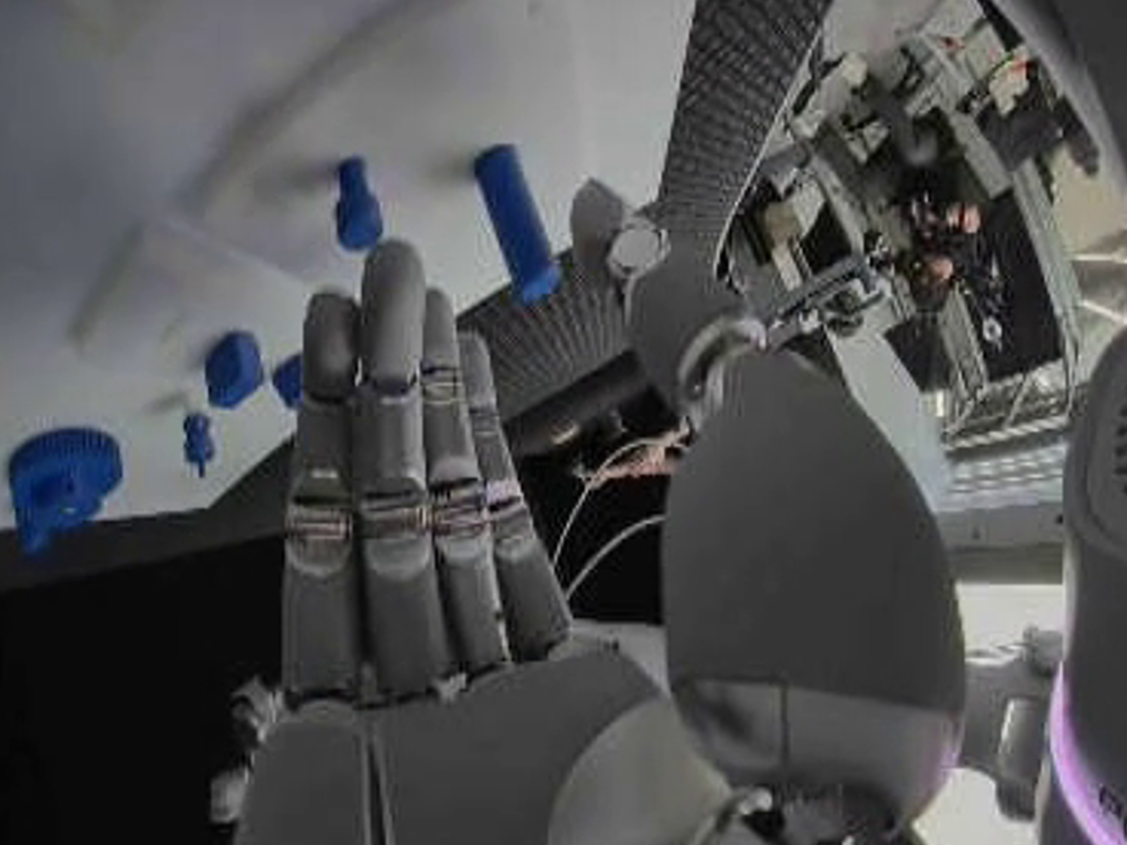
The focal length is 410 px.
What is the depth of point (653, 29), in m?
0.12
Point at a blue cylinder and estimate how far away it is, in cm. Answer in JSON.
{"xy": [506, 200], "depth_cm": 12.1}
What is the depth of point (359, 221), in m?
0.10
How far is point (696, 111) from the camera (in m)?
0.18
